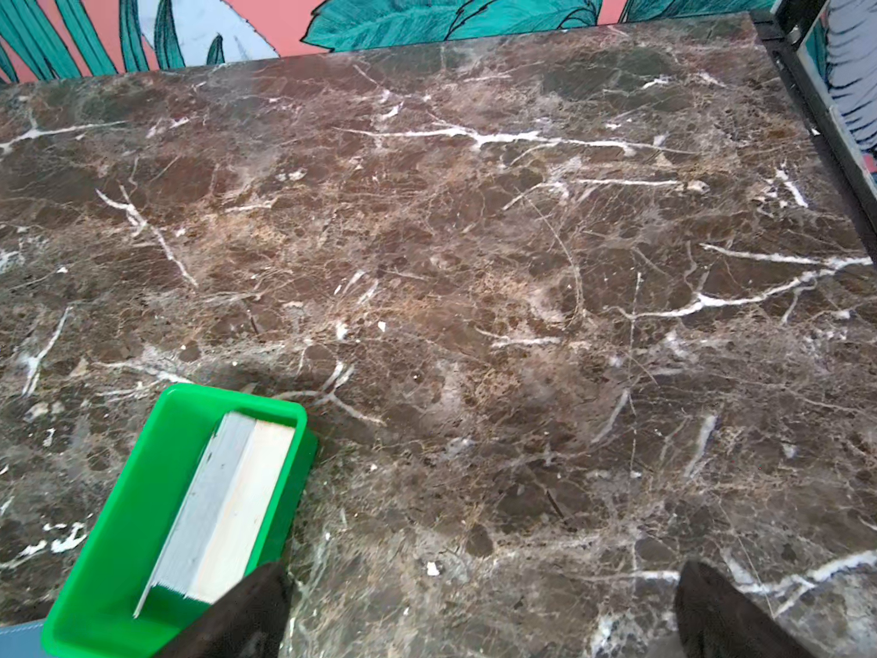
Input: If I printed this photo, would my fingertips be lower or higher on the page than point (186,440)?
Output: Lower
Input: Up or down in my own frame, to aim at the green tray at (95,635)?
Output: Down
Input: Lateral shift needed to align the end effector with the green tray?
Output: Left: 19.6 centimetres
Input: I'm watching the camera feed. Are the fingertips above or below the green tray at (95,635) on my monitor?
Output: Above
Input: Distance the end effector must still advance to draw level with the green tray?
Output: Roughly 6.0 centimetres
